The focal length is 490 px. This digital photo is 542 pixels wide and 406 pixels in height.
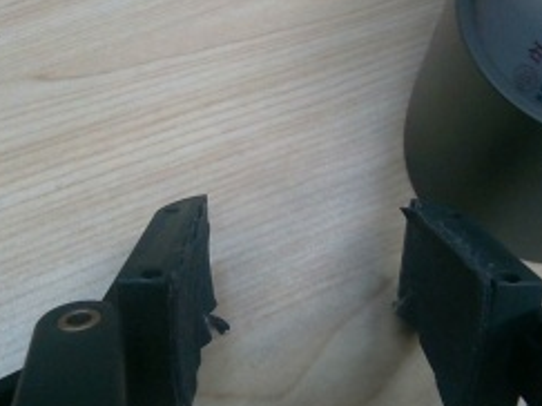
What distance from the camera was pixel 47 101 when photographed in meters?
0.137

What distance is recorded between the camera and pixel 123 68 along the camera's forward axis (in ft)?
0.475

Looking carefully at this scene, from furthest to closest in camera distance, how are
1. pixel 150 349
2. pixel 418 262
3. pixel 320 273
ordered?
pixel 320 273 > pixel 418 262 > pixel 150 349

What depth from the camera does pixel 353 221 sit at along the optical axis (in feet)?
0.392

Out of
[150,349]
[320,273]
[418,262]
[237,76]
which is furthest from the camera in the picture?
[237,76]

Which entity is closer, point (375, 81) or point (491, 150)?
point (491, 150)

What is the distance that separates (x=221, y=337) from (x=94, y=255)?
3.6 cm

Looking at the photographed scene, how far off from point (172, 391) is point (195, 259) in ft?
0.073

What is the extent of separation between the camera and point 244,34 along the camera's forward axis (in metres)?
0.154

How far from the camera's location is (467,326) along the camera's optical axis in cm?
7.2

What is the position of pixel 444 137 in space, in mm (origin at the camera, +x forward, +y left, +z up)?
(106, -38, 14)

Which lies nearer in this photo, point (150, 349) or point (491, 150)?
point (150, 349)

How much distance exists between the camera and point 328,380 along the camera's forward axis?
9.9 centimetres

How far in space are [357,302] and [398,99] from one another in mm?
64

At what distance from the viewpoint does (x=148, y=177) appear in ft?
0.409

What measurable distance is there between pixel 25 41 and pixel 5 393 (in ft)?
0.400

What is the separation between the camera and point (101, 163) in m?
0.127

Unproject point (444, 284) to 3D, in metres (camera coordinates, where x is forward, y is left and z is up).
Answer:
(0.079, -0.029, -0.013)

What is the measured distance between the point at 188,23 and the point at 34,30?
0.048 m

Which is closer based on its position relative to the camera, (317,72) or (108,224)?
(108,224)

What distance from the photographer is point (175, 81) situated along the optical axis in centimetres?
14.3

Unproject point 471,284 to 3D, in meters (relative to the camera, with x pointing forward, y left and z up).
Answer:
(0.072, -0.030, -0.012)

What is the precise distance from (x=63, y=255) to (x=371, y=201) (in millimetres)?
76
